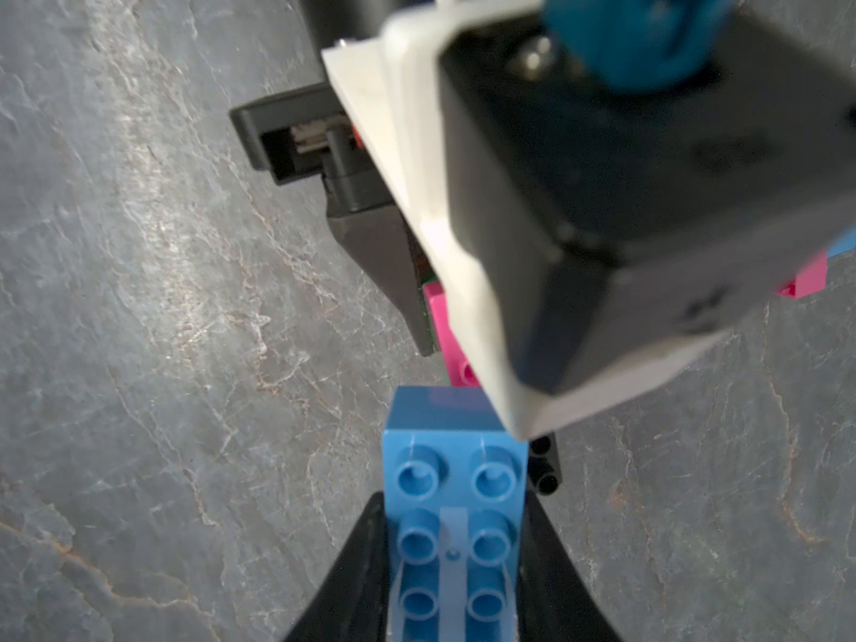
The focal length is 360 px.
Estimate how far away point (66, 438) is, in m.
0.17
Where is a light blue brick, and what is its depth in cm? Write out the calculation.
Position in the image: (452, 458)
Edges: (387, 514), (522, 514)
Size in the image = 522 - 387 = 135 px
Real size ~ 3.0 cm
Distance = focal length * real size / size in the image = 360 * 3.0 / 135 = 8.0 cm
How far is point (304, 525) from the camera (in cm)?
20.5
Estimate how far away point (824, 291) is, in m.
0.24
